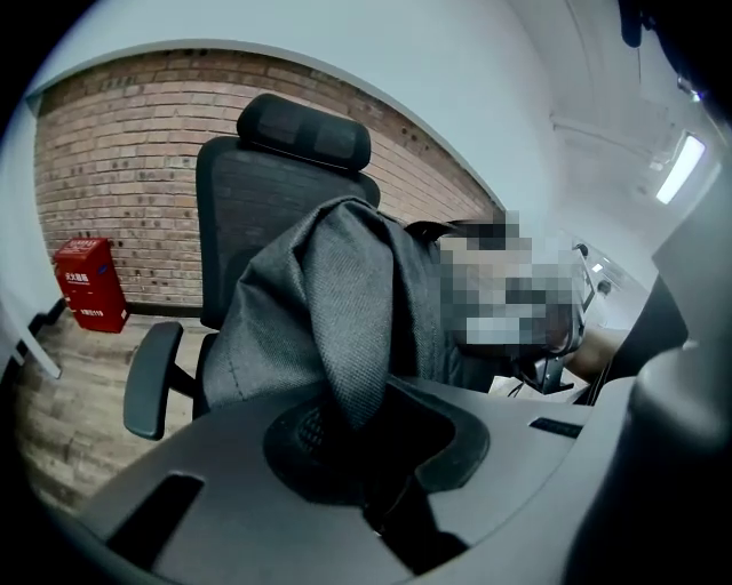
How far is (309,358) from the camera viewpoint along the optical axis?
9.4cm

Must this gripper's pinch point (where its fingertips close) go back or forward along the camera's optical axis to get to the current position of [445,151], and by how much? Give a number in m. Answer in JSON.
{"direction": "forward", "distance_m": 0.760}

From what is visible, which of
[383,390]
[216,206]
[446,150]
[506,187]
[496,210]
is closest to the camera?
[383,390]

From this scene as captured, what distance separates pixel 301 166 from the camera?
0.388m

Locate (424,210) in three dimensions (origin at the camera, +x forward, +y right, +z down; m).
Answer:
(1.104, 0.407, -0.564)

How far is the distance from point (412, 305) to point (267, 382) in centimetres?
10.2

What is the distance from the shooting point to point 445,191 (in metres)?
1.067

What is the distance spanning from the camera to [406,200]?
3.287 ft

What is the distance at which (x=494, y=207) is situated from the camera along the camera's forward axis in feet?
4.511

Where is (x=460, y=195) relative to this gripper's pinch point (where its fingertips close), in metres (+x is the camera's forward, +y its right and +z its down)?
(1.030, 0.719, -0.796)

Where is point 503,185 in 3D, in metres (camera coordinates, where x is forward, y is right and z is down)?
(1.089, 1.157, -0.895)

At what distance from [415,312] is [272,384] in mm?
99

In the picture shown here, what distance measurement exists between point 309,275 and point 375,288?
3.9cm

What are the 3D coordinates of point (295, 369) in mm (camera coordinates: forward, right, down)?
(93, -42, 46)

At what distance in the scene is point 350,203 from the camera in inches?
4.26

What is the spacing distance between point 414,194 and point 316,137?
2.659 ft

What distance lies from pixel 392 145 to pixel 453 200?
2.155ft

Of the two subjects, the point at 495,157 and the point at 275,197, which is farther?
the point at 495,157

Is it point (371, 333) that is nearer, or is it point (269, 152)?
point (371, 333)

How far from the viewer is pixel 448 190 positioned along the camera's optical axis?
1.071 m

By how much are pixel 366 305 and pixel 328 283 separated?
0.024 metres

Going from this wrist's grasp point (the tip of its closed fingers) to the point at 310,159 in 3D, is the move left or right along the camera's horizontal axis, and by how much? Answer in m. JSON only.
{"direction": "left", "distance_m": 0.158}

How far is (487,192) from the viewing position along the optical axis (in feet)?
3.750

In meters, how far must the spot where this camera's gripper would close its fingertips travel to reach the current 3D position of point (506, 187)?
1.832

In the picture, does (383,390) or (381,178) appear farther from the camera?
(381,178)

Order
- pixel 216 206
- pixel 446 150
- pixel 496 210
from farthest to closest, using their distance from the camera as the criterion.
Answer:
pixel 496 210
pixel 446 150
pixel 216 206

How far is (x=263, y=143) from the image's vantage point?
307 mm
